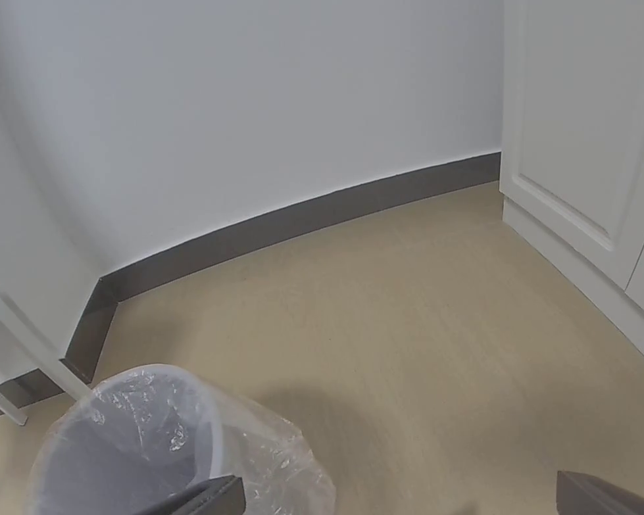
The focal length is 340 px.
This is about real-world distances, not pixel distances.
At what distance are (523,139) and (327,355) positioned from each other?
0.571 meters

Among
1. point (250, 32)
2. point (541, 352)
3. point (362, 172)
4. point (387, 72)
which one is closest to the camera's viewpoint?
point (541, 352)

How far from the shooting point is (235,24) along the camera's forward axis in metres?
0.654

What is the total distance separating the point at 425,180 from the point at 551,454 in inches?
29.73

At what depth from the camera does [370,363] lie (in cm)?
55.4

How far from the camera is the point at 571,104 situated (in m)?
0.440

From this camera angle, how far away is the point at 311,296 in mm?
733

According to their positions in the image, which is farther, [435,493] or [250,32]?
[250,32]

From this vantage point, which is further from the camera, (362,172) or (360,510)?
(362,172)

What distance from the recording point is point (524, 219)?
687mm

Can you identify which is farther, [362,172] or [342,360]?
[362,172]

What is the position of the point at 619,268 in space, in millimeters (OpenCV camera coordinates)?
(468, 1, 416)

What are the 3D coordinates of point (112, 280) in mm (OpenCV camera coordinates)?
(-584, 47, 900)

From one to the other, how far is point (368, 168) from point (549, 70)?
1.628 ft

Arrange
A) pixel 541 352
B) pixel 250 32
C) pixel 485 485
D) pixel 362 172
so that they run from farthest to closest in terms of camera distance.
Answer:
pixel 362 172 > pixel 250 32 > pixel 541 352 > pixel 485 485

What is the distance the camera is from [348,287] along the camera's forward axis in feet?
2.388

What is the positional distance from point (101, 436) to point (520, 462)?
51.8 centimetres

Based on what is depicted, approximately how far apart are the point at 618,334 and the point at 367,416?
1.531ft

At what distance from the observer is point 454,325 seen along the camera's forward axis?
1.870 ft

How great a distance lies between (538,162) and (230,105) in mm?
653

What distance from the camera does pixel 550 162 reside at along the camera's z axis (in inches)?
21.05

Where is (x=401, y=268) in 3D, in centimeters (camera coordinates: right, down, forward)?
(17.3, 2.3, 73.4)

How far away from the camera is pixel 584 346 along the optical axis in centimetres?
44.9
